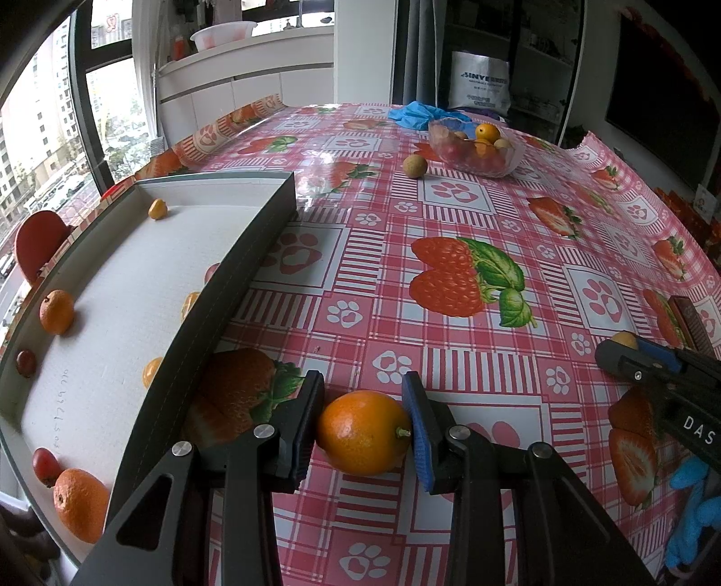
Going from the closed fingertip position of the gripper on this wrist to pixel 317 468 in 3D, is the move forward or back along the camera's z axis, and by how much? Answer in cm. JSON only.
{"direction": "back", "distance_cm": 2.6}

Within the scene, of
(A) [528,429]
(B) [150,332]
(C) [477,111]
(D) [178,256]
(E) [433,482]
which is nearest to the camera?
(E) [433,482]

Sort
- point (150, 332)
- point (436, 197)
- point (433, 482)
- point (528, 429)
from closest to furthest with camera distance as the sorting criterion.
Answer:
point (433, 482), point (528, 429), point (150, 332), point (436, 197)

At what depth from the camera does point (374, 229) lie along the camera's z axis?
20.7 centimetres

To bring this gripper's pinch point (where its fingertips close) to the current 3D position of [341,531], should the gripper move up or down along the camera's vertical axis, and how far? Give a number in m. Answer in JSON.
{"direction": "down", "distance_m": 0.056}

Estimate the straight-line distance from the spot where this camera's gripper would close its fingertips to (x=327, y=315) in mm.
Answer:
45

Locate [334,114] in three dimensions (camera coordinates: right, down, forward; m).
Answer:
(-0.060, -0.400, 0.471)

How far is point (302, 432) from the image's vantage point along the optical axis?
7.8cm

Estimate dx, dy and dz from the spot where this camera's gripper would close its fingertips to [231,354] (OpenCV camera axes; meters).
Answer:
(-0.071, -0.010, 0.007)

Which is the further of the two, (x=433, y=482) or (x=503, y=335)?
(x=503, y=335)

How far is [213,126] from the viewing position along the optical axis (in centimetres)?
34.4

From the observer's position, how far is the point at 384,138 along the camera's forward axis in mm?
363

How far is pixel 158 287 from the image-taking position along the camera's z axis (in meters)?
0.160

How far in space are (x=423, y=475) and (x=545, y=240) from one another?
23.9 cm

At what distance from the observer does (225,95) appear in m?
1.063

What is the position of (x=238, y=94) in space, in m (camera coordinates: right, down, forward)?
(-0.683, -1.166, 1.066)

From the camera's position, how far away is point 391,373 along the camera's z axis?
135 millimetres

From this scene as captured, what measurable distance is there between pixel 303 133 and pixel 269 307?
0.362 meters

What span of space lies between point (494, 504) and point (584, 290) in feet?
0.677

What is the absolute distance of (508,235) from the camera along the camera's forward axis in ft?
0.697

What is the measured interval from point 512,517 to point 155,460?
162 mm

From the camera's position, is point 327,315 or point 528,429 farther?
point 327,315

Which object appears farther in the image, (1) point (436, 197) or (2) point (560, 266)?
(1) point (436, 197)

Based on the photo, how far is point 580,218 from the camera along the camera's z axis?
0.253 metres

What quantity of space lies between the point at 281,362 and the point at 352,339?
1.52 inches

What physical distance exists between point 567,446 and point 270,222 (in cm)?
22.7

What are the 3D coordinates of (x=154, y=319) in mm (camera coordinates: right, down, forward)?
(-135, 7, 144)
